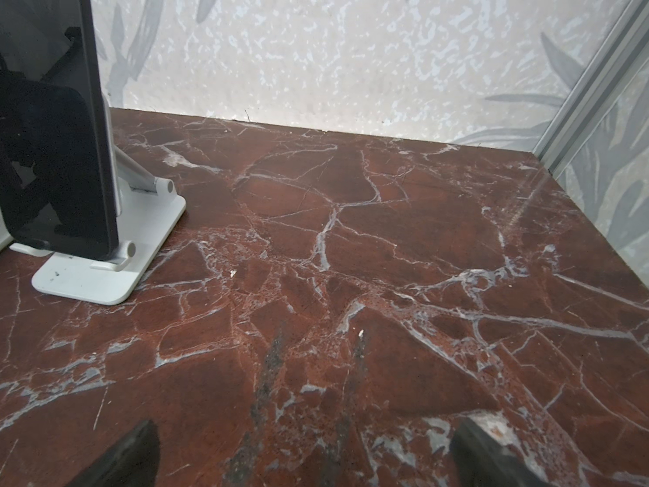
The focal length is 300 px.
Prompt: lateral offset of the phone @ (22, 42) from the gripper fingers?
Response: left 0.137 metres

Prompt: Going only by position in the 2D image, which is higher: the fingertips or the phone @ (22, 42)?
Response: the phone @ (22, 42)

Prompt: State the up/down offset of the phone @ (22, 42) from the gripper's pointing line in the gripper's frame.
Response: up 0.114 metres

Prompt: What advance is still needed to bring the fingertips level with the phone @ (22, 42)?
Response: 0.108 metres

